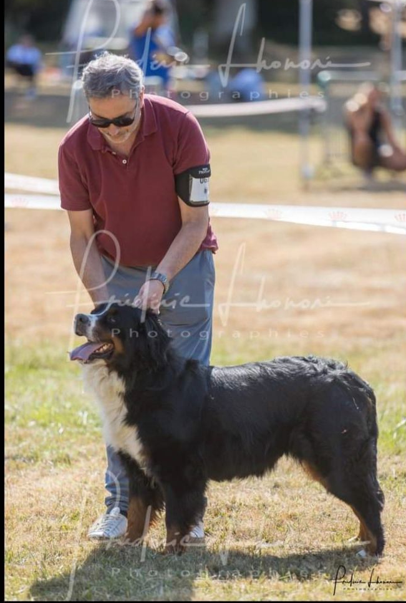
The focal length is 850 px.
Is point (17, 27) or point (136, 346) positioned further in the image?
point (17, 27)

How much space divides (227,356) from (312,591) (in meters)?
4.17

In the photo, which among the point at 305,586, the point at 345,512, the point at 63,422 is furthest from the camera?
the point at 63,422

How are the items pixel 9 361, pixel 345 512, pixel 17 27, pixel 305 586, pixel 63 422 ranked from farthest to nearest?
pixel 17 27 → pixel 9 361 → pixel 63 422 → pixel 345 512 → pixel 305 586

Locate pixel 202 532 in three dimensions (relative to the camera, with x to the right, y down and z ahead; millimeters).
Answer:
(-3, 1221, 4489)

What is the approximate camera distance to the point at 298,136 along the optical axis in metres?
23.3

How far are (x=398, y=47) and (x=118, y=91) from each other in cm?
1639

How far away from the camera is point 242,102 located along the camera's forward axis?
23.0 metres

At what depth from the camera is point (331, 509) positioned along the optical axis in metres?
4.89

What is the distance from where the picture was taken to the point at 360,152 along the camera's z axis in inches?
693

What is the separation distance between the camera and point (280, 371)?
437 centimetres

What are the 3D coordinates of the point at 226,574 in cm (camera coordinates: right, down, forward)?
(11, 130, 405)

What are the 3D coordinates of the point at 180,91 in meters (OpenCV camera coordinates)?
(-0.48, -4.50, 18.25)

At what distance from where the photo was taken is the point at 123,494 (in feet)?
15.6

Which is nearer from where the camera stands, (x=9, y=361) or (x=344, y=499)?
(x=344, y=499)

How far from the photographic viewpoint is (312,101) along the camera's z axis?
19032mm

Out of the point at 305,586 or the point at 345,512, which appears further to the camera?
the point at 345,512

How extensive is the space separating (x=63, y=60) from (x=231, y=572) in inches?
846

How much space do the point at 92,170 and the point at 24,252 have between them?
8.89 metres

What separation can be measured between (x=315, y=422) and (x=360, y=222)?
3963mm

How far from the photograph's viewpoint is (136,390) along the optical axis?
13.7 ft

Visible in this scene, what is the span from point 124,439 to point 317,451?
973 mm

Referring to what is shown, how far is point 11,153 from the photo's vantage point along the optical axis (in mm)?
17959
